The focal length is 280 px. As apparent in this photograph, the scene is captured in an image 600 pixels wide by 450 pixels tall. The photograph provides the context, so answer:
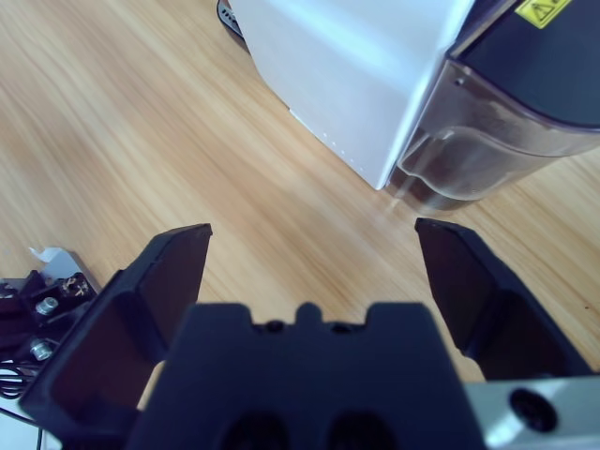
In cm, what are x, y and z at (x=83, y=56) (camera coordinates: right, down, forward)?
(-27.6, -22.4, 33.3)

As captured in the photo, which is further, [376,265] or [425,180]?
[376,265]

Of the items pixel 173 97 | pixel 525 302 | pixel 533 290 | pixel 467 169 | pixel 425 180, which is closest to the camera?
pixel 525 302

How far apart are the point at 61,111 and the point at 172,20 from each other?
0.172m

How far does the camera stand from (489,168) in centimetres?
14.2

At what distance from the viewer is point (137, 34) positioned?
32.8cm

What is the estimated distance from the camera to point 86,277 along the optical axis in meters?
0.287

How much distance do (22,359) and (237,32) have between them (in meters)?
0.375

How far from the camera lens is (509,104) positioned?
99 millimetres

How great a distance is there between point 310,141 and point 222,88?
11.7 cm

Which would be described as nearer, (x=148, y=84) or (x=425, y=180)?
(x=425, y=180)

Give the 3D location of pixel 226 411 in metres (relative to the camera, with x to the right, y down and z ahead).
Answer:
(-0.013, 0.027, 0.043)

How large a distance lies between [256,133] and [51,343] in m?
0.279

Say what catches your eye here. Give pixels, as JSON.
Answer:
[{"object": "clear tank", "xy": [496, 141]}]

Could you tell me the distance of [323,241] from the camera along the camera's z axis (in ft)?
0.883

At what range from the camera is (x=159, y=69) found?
0.316m

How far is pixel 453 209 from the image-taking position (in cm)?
23.8

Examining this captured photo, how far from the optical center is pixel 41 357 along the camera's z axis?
24.7 cm
